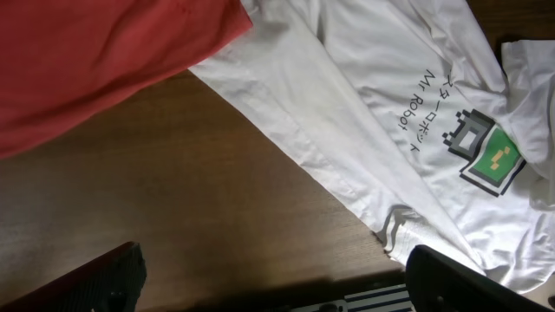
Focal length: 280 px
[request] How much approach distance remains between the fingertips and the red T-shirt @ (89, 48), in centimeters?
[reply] Close to 24.7 centimeters.
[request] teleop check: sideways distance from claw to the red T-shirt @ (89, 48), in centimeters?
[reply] Maybe 20.1 centimeters left.
